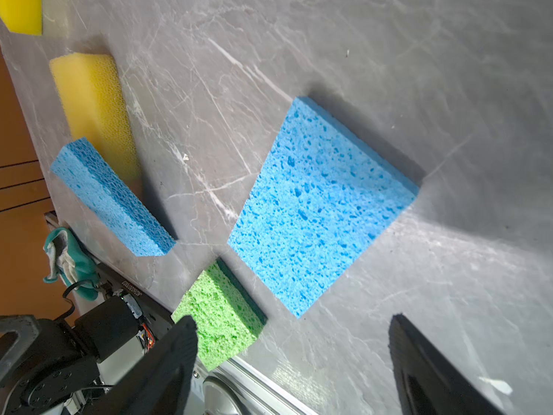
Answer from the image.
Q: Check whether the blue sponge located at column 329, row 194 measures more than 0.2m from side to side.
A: nope
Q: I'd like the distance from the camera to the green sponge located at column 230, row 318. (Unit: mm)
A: 214mm
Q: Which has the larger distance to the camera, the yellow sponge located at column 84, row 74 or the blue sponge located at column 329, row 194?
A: the yellow sponge
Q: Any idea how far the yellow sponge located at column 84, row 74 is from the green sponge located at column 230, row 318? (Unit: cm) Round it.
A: 23cm
